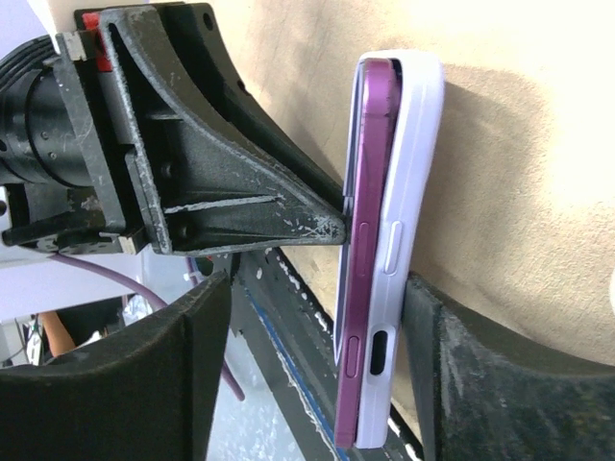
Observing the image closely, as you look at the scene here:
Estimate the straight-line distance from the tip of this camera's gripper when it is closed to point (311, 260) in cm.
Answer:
10.6

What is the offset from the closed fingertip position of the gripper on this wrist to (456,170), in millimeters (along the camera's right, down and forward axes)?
(52, -40, 2)

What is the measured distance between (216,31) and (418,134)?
0.124 metres

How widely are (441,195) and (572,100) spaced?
0.183ft

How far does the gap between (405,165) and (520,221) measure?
45 millimetres

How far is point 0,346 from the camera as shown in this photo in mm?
1020

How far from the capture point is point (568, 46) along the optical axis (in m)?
0.112

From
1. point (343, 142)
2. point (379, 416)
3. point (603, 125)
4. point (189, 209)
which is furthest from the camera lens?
point (343, 142)

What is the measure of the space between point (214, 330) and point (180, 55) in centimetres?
12.8

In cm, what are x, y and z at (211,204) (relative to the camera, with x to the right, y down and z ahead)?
(-4.0, -1.1, 17.8)

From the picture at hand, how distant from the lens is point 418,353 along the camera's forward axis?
0.119 metres

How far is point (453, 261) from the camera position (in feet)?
0.522

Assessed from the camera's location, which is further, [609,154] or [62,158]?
[62,158]

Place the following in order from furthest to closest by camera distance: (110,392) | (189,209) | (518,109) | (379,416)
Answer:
(189,209)
(379,416)
(518,109)
(110,392)

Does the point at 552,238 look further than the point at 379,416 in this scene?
No

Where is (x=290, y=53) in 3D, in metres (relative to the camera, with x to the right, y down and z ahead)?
(-0.010, -0.102, 0.241)

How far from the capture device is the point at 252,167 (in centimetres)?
17.1

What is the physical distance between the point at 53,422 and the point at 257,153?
0.430ft

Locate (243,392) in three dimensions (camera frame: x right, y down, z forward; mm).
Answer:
(-60, 152, 389)

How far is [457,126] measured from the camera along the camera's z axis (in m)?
0.148

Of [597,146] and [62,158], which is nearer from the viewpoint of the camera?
[597,146]

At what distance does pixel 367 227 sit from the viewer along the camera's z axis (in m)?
0.128

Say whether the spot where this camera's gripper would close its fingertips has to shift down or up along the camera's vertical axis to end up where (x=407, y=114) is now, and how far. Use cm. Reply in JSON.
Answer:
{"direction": "up", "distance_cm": 5.1}

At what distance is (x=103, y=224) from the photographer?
31.9cm

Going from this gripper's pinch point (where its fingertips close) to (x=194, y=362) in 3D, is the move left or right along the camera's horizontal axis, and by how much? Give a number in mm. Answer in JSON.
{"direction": "left", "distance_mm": 31}

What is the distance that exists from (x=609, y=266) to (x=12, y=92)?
0.754 ft

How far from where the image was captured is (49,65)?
174 mm
